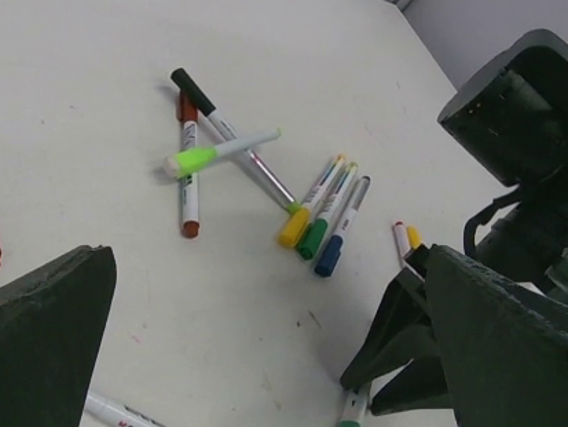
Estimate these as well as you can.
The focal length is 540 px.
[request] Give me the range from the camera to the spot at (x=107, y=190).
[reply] About 33.2 centimeters.
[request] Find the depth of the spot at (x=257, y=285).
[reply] About 36.1 centimeters.
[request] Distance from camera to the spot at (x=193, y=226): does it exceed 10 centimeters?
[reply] Yes.
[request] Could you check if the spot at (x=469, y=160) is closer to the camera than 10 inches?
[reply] No.
